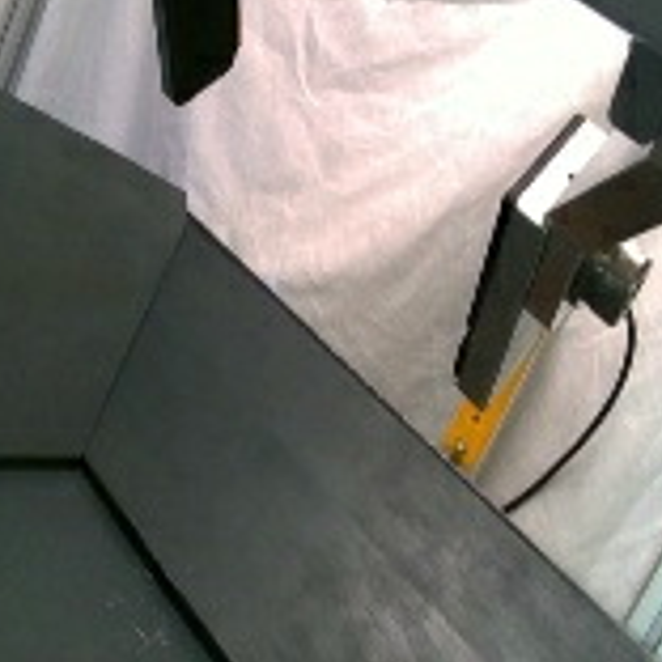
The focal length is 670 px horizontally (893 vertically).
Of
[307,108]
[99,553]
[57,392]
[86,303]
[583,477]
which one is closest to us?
[99,553]

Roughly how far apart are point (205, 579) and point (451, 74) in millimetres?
435

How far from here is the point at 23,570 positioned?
1.257ft

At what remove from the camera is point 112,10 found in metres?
0.866

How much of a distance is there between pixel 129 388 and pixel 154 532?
0.106 metres

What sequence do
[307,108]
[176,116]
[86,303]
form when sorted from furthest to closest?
1. [176,116]
2. [307,108]
3. [86,303]

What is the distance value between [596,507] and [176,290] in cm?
38.6

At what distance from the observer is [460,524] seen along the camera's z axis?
0.491 meters

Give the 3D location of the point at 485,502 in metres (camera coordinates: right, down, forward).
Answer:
(0.114, 0.096, 0.504)

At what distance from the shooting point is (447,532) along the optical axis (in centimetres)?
48.7

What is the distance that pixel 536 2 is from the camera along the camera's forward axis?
0.643 meters

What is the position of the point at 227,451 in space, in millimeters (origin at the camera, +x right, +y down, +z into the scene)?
(-81, 70, 509)

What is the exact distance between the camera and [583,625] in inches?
17.95

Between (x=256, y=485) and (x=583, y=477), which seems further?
(x=583, y=477)

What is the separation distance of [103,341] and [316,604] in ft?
0.769

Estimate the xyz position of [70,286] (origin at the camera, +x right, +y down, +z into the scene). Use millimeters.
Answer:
(-204, -26, 506)

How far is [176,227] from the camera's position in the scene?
63.4 cm

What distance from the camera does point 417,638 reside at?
1.454ft

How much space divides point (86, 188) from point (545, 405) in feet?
1.367

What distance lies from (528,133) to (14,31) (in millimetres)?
720

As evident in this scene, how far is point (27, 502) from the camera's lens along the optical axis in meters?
0.433

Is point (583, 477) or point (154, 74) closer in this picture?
point (583, 477)

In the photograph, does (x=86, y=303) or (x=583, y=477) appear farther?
(x=583, y=477)
